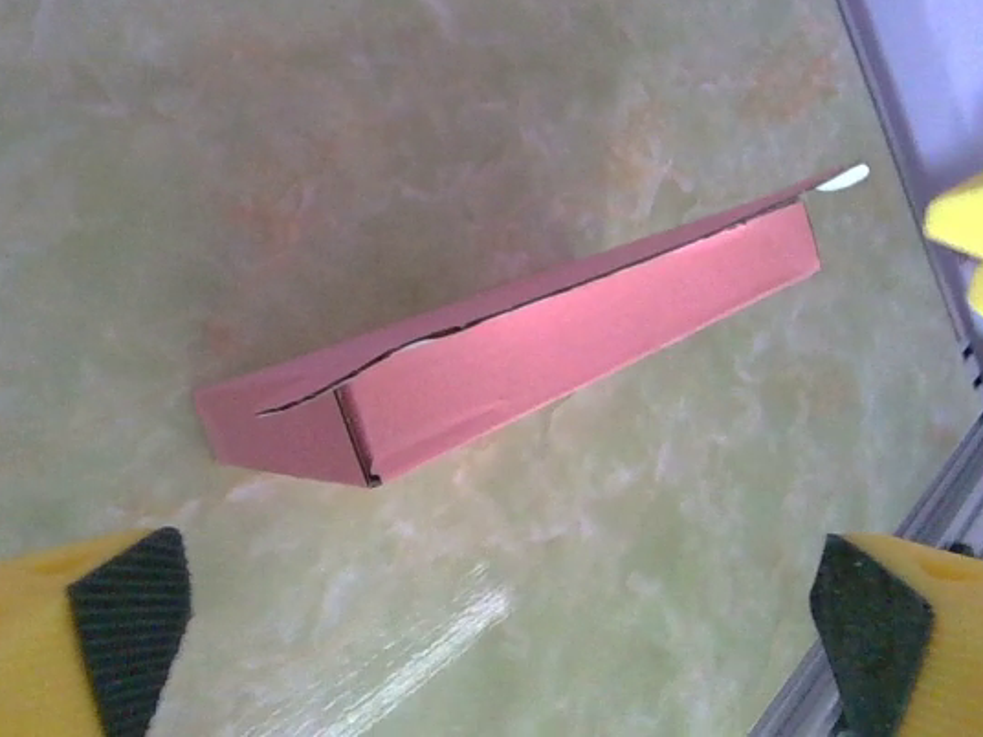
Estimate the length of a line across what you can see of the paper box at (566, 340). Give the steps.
True span ≈ 22.8 cm
Opposite edges: (222, 460), (818, 253)
Span in the image = √((818 - 222)² + (460 - 253)²) = 631 px
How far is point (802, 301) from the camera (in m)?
0.49
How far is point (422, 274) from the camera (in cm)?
32.3
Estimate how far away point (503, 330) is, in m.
0.18
